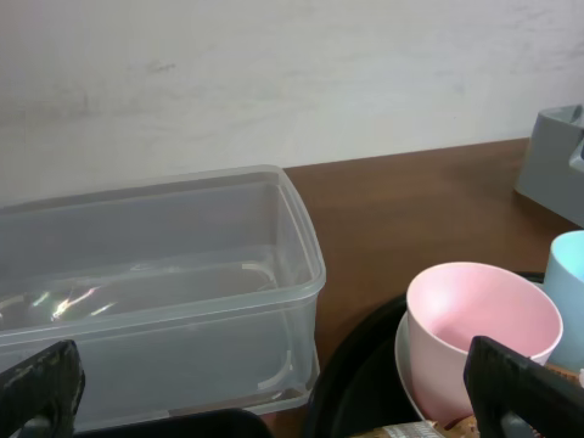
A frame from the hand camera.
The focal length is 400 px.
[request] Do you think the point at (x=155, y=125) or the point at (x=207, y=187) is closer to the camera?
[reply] the point at (x=207, y=187)
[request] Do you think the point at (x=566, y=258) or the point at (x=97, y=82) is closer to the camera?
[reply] the point at (x=566, y=258)
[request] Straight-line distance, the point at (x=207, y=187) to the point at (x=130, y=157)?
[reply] about 0.278 metres
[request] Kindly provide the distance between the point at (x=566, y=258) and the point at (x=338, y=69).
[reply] about 0.410 metres
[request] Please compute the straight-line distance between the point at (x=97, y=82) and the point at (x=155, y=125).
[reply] about 0.093 metres
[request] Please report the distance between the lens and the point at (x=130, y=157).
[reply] about 0.585 metres
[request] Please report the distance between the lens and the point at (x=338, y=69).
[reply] about 0.583 metres
